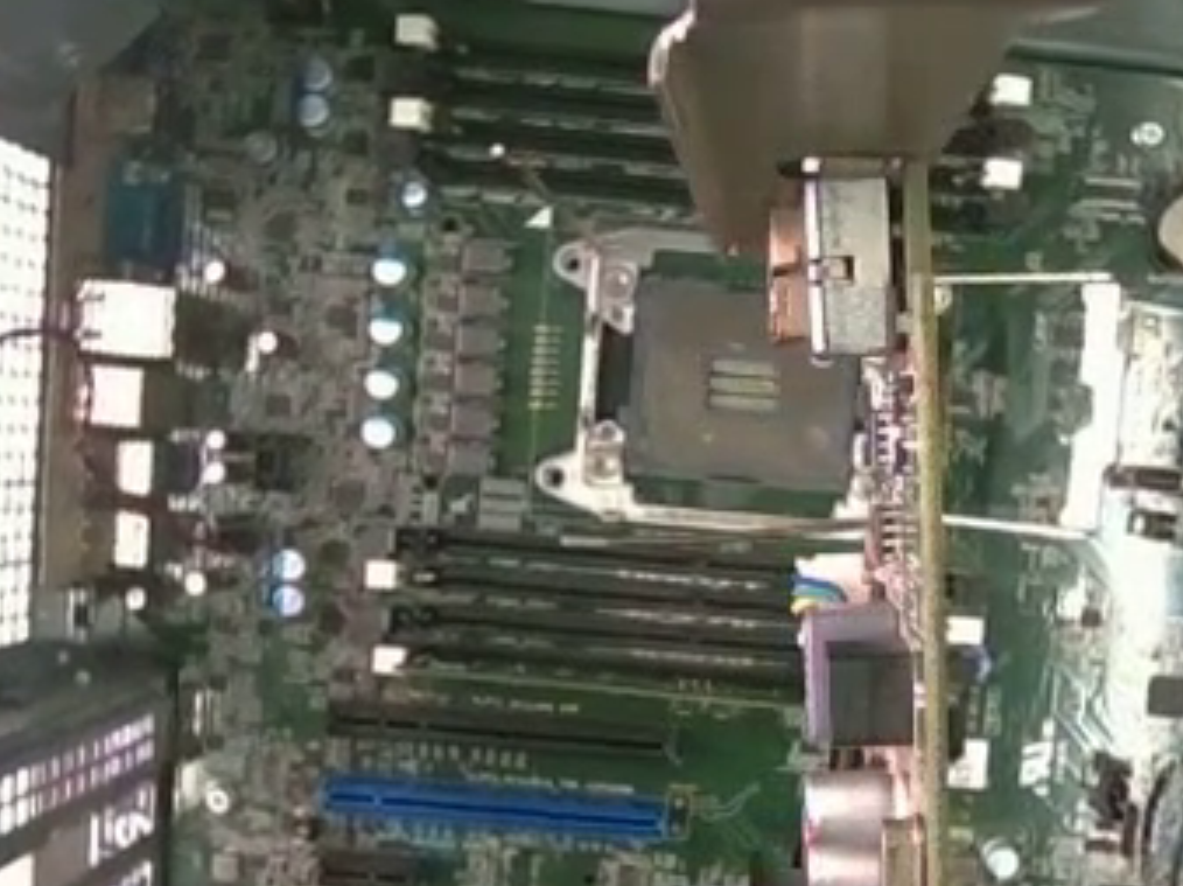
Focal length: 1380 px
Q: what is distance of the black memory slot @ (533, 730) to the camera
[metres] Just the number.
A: 0.362
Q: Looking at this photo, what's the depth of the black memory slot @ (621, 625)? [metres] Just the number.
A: 0.362
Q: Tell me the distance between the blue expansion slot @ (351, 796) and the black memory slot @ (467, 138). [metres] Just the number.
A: 0.173
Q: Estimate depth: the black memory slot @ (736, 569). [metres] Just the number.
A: 0.362
